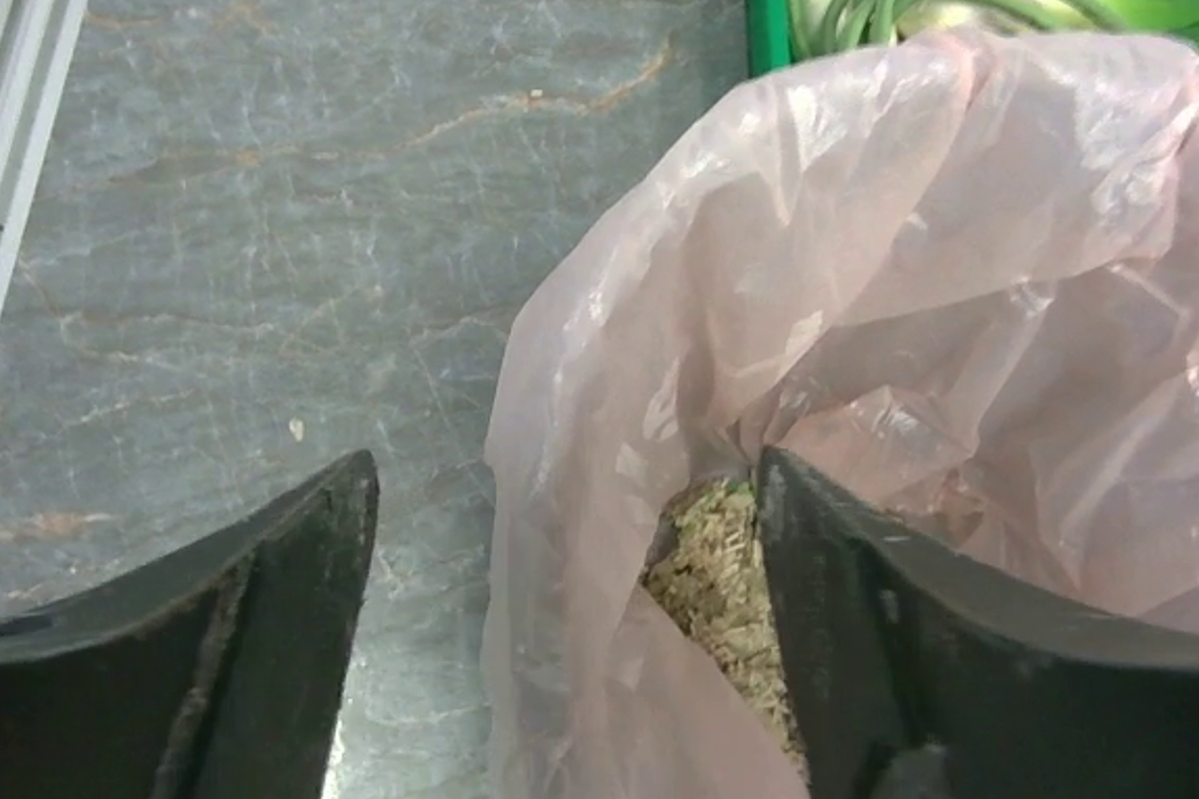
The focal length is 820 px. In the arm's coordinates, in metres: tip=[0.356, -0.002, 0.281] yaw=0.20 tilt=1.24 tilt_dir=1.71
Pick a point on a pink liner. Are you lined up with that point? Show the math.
Pink liner: pixel (897, 240)
Where the gripper would land if it went straight down: (561, 476)
Error right in the image: about 0.089 m
Error up in the image: about 0.069 m
Image right, in the arm's axes = (cos(yaw), sin(yaw)) = (cos(0.20), sin(0.20)) = (0.980, 0.199)
Image up, in the arm's axes = (-sin(yaw), cos(yaw)) = (-0.199, 0.980)
Move = error right * image right + error up * image up = 0.089 * (0.980, 0.199) + 0.069 * (-0.199, 0.980) = (0.073, 0.085) m
Target = tip + move = (0.356, -0.002) + (0.073, 0.085) = (0.429, 0.083) m
Length of the move = sqrt(0.073^2 + 0.085^2) = 0.112 m
Lined up (within 0.02 m)? 0.112 >= 0.02, so no
